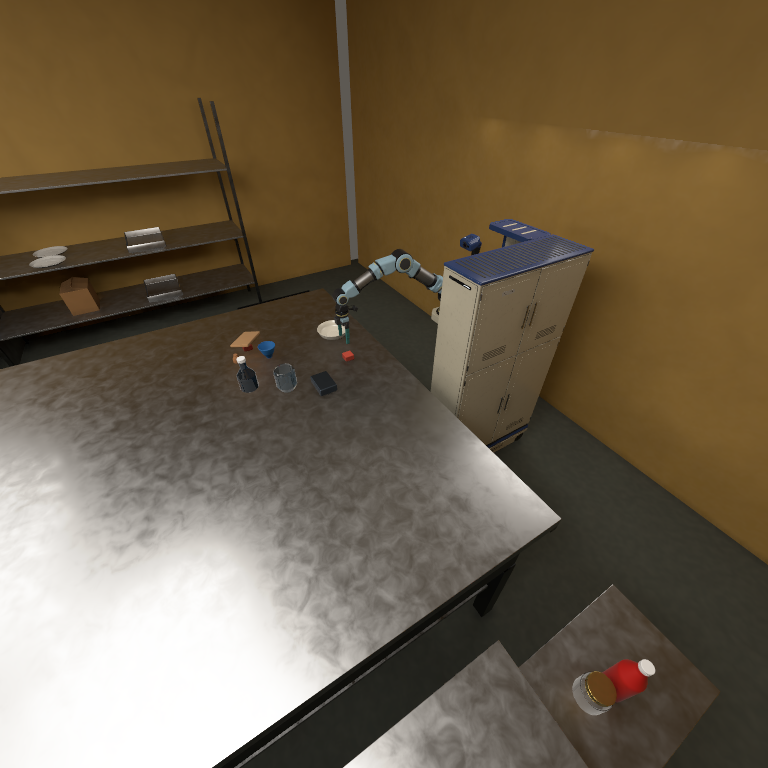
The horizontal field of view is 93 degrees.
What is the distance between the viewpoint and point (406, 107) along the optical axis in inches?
133.10

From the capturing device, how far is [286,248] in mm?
4694

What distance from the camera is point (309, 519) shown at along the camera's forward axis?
127.7 cm

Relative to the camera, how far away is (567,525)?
226.3 centimetres

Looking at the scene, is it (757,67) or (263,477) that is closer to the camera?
(263,477)

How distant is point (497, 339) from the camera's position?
184.0cm

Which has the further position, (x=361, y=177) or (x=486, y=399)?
(x=361, y=177)

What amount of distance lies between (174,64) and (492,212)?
3.132 metres

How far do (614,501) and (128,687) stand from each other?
260.7 cm

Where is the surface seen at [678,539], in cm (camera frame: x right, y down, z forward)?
(177.2, 93.6, 219.5)

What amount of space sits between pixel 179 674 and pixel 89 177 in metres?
3.781

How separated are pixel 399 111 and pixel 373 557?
154.21 inches

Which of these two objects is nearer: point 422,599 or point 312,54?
point 422,599

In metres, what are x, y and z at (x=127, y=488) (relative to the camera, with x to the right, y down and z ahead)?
(-0.965, 0.393, 1.372)

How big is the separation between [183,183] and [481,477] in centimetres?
418.4

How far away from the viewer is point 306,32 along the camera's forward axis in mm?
3598

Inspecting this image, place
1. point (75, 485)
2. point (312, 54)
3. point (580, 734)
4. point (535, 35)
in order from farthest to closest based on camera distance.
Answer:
point (312, 54) → point (535, 35) → point (75, 485) → point (580, 734)

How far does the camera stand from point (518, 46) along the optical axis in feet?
7.589

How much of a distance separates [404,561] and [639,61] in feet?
8.467

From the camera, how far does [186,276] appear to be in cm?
415.1

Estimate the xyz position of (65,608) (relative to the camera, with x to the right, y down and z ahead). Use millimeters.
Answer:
(-931, 656, 1066)

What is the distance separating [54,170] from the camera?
10.649 ft

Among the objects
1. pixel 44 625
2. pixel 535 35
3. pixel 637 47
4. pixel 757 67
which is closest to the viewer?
pixel 44 625
